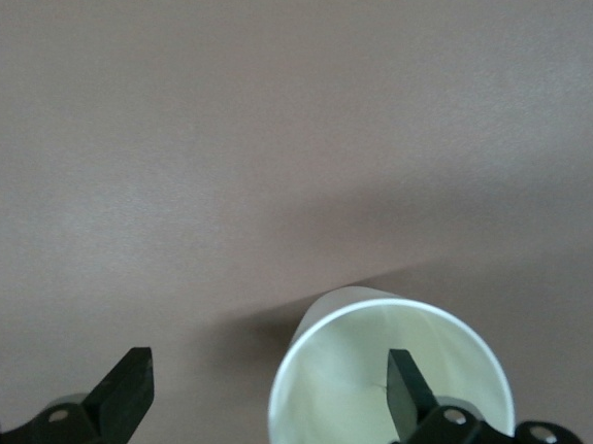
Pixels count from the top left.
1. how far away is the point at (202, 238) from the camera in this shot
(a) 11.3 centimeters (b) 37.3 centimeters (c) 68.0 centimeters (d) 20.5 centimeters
(d) 20.5 centimeters
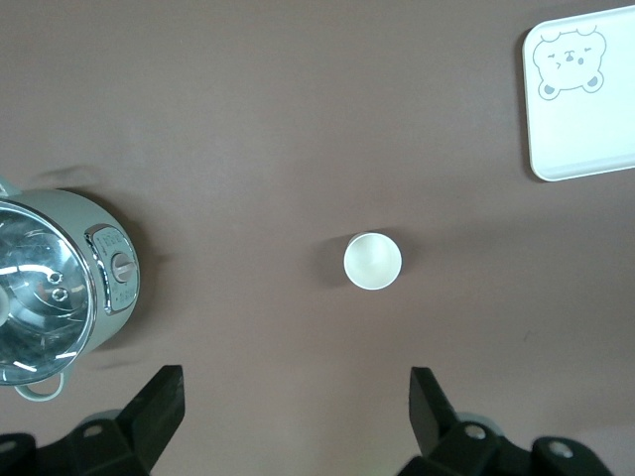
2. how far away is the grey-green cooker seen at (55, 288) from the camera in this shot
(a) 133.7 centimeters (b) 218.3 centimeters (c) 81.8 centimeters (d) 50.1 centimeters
(d) 50.1 centimeters
